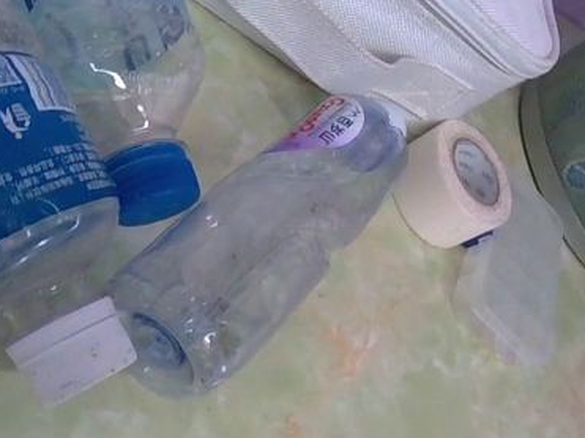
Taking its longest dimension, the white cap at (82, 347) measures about 0.028 m.
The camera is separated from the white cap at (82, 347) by 0.167 m.
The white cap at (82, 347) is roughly 0.020 m across.
